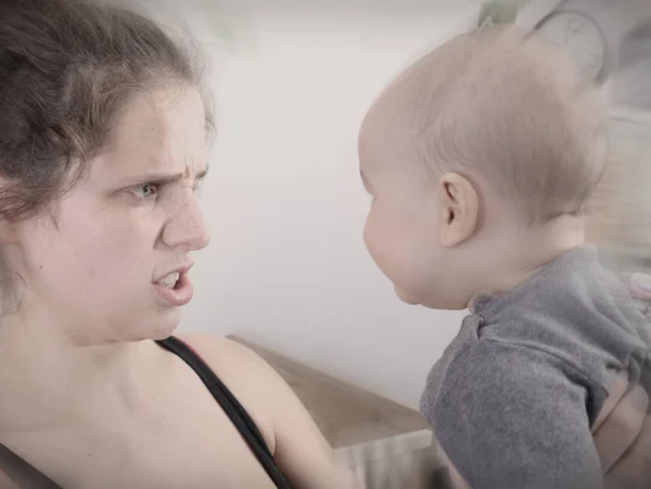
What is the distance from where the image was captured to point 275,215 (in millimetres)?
545

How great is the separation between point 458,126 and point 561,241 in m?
0.12

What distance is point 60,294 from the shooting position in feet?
1.60

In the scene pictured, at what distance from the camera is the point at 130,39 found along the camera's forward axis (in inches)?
18.9

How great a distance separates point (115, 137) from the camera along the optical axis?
1.54 ft

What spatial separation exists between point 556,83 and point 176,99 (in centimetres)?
27

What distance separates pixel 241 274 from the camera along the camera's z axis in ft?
1.79

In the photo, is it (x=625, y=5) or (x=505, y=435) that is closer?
(x=505, y=435)

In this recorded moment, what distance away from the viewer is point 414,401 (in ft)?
1.87

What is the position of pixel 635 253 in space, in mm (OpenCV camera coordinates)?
(254, 7, 582)

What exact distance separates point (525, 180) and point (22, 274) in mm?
357

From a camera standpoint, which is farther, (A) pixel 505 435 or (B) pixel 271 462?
(B) pixel 271 462

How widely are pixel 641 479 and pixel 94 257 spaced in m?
0.45

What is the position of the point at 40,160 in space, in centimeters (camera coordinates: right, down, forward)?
(-19, -5, 46)

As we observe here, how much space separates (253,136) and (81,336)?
7.6 inches

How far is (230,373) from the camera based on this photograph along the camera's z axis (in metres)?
0.58

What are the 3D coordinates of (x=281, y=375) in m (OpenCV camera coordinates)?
(-0.04, 0.11, 0.57)

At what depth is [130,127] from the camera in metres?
0.47

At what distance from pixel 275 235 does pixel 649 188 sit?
0.31 metres

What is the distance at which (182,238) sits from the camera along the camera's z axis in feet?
1.66
